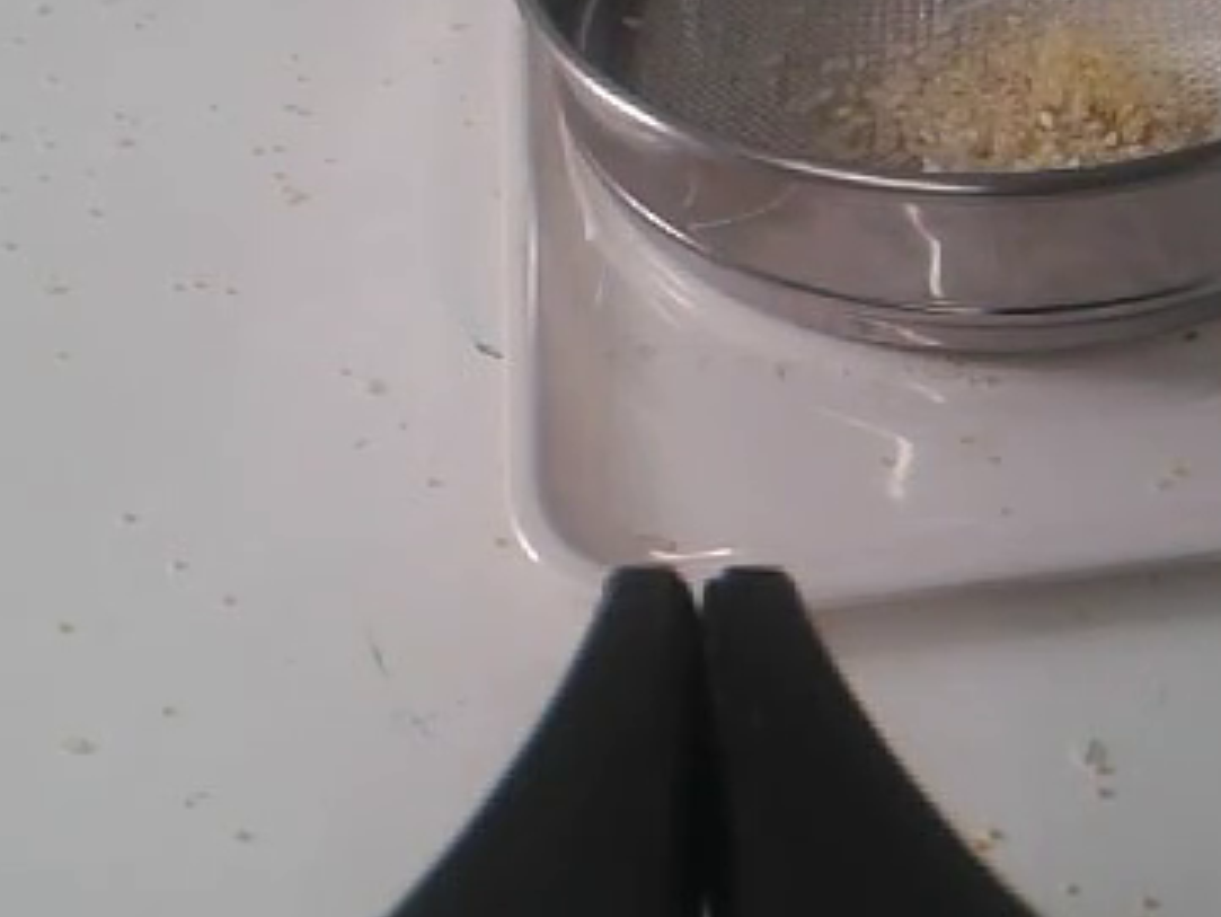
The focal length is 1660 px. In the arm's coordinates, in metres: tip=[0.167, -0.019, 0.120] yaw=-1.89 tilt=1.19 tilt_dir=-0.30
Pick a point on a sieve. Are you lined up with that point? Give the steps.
Sieve: at (1012, 235)
Going straight down, the gripper lands: below the picture
Offset right in the picture ≈ 0.052 m
Offset up in the picture ≈ 0.142 m
Picture right, in the arm's axes = (cos(yaw), sin(yaw)) = (cos(-1.89), sin(-1.89)) = (-0.314, -0.949)
Picture up, in the arm's axes = (-sin(yaw), cos(yaw)) = (0.949, -0.314)
Move = offset right × picture right + offset up × picture up = 0.052 × (-0.314, -0.949) + 0.142 × (0.949, -0.314) = (0.118, -0.094) m
Goal = tip + move = (0.167, -0.019) + (0.118, -0.094) = (0.285, -0.113) m
Distance to move = √(0.118² + (-0.094)²) = 0.151 m
Lined up (within 0.02 m)? 0.151 ≥ 0.02, so no
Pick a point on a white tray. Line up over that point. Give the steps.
White tray: at (1012, 478)
Going straight down, the gripper lands: below the picture
Offset right in the picture ≈ 0.054 m
Offset up in the picture ≈ 0.125 m
Picture right, in the arm's axes = (cos(yaw), sin(yaw)) = (cos(-1.89), sin(-1.89)) = (-0.314, -0.949)
Picture up, in the arm's axes = (-sin(yaw), cos(yaw)) = (0.949, -0.314)
Move = offset right × picture right + offset up × picture up = 0.054 × (-0.314, -0.949) + 0.125 × (0.949, -0.314) = (0.102, -0.090) m
Goal = tip + move = (0.167, -0.019) + (0.102, -0.090) = (0.269, -0.109) m
Distance to move = √(0.102² + (-0.090)²) = 0.136 m
Lined up to begin with (within 0.02 m)? 0.136 ≥ 0.02, so no
